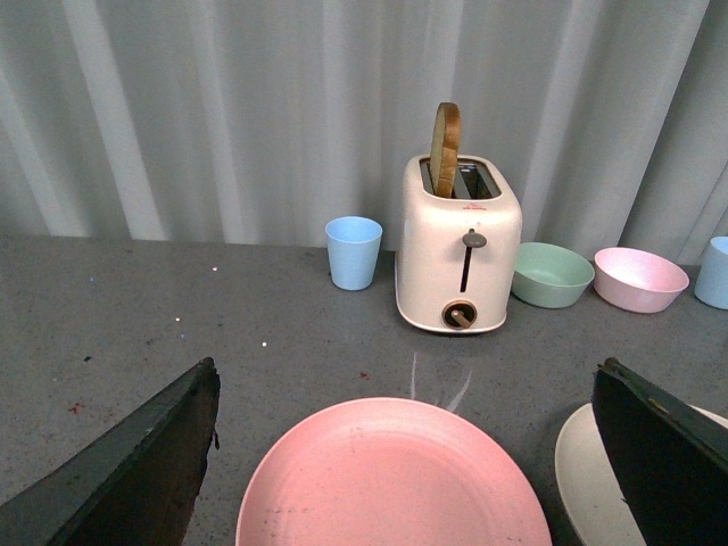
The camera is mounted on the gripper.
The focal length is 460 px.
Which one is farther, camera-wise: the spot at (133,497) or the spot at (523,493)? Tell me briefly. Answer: The spot at (523,493) sits farther back.
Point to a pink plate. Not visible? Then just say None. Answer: (393,484)
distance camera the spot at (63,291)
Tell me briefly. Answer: Roughly 61.4 cm.
